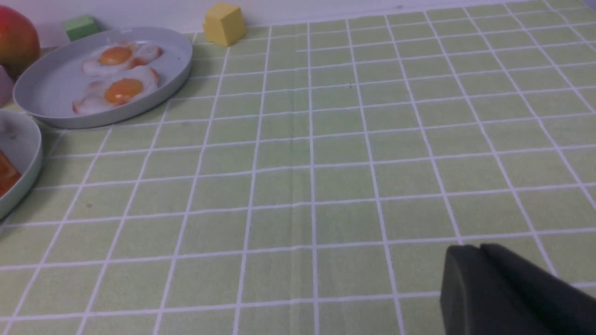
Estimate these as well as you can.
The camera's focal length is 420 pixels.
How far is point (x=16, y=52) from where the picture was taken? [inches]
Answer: About 18.4 in.
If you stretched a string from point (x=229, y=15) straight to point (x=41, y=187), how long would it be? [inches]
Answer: Estimated: 10.7 in.
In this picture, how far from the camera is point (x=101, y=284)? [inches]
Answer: It's roughly 10.9 in from the lens.
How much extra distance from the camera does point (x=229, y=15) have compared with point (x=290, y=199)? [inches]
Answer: Roughly 6.8 in.
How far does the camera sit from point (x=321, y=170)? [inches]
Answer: I'd estimate 13.2 in.
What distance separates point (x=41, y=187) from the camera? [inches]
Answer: About 13.9 in.
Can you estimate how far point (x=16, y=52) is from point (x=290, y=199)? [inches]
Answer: It comes to 14.9 in.
